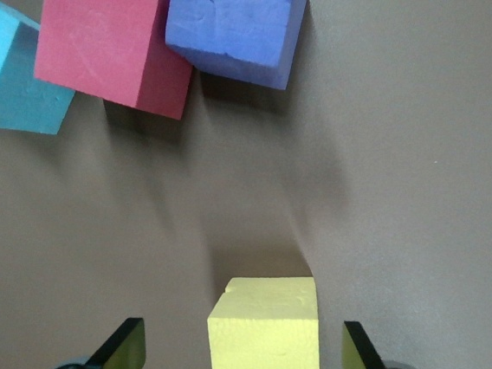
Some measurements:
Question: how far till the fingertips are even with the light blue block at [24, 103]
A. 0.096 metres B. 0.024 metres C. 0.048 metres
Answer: C. 0.048 metres

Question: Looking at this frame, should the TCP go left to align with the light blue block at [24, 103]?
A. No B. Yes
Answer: B. Yes

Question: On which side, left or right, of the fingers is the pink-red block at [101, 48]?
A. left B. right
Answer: A. left

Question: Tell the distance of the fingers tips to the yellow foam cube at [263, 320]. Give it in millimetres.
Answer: 13 millimetres

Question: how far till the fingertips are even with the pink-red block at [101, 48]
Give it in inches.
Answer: 0.6 inches

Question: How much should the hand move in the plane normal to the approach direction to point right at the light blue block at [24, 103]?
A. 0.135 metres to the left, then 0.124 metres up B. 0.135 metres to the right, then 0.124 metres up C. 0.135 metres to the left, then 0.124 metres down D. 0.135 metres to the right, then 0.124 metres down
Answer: A. 0.135 metres to the left, then 0.124 metres up

